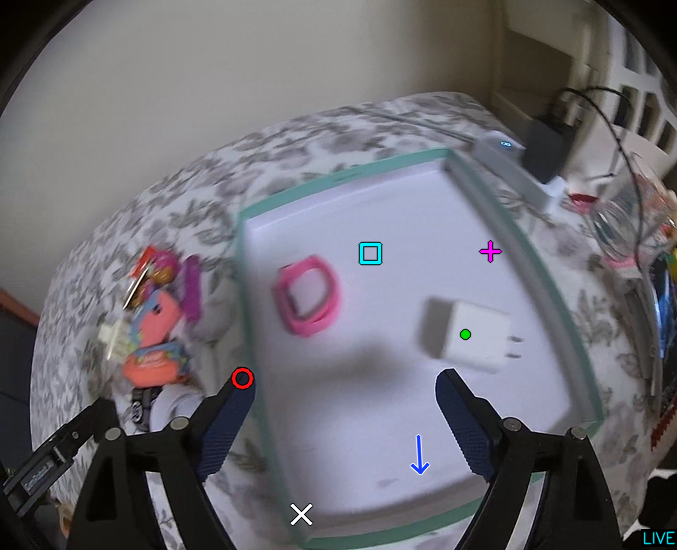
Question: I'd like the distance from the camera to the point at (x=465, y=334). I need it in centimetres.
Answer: 14.8 cm.

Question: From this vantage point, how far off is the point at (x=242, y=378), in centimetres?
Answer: 9.6 cm.

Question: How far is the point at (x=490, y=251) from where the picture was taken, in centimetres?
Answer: 19.7 cm.

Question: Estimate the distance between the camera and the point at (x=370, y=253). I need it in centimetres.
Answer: 21.7 cm.

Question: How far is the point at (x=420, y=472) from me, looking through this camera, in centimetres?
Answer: 14.1 cm.

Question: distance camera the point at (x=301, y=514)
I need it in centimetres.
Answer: 14.0 cm.

